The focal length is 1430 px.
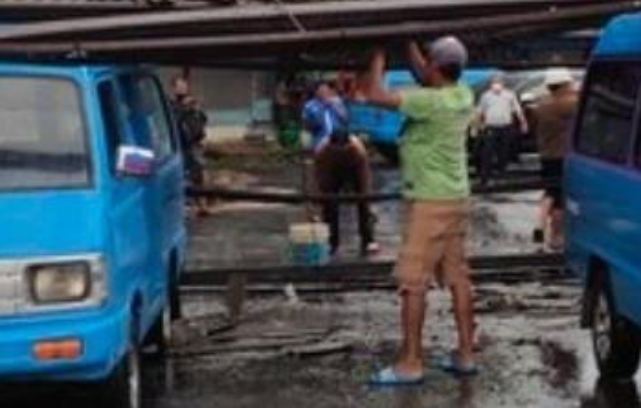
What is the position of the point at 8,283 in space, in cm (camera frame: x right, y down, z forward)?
(-136, 35, 638)

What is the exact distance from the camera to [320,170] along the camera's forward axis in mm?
14024

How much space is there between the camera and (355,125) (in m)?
25.1

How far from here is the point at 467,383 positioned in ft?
27.5

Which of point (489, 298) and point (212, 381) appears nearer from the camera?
point (212, 381)

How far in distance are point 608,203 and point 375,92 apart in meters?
1.47

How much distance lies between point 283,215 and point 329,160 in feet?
14.5

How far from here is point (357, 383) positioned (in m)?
8.51

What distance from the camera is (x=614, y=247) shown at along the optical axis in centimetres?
799

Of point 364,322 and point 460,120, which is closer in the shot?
point 460,120

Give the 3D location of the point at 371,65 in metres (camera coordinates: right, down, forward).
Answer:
(0.29, -0.77, 7.93)

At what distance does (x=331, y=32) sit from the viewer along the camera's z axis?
24.3 ft

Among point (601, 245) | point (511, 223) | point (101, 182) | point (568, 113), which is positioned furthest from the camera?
point (511, 223)

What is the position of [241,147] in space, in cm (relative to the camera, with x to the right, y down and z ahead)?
(-152, -109, 2785)

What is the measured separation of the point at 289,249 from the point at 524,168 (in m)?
9.26

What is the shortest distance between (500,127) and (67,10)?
1383 centimetres

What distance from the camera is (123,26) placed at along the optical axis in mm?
7286

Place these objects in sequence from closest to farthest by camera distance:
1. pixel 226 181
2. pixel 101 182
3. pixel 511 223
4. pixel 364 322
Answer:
pixel 101 182
pixel 364 322
pixel 511 223
pixel 226 181

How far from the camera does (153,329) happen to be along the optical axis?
30.1 ft

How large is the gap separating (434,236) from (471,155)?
13.2 m

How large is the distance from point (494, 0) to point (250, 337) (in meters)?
3.45

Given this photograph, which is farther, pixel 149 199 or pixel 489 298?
pixel 489 298

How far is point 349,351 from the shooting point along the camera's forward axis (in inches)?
371
